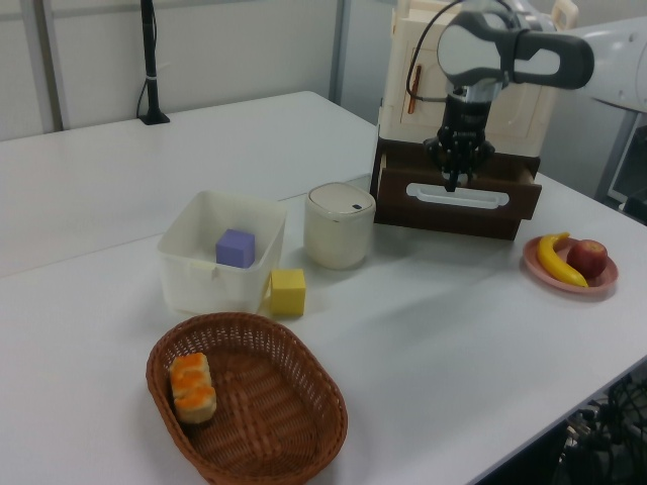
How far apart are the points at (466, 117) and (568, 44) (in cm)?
30.4
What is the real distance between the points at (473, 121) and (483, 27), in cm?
22.0
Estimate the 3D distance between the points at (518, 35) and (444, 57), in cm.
12.3
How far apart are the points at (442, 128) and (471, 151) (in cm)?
6.6
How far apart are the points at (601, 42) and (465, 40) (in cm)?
18.8
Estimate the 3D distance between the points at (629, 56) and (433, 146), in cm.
41.5
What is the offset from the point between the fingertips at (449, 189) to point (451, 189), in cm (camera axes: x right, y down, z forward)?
0.1, 0.1, -1.2
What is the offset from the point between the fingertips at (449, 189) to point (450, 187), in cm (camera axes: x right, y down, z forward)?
-0.1, -0.2, -1.5
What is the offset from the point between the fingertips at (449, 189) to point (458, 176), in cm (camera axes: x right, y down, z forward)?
1.2, -2.2, -2.1
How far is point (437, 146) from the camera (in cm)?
108.1
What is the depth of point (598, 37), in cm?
71.0
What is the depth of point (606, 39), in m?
0.705
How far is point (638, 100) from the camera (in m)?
0.700
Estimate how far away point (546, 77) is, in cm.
75.5
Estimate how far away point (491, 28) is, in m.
0.829
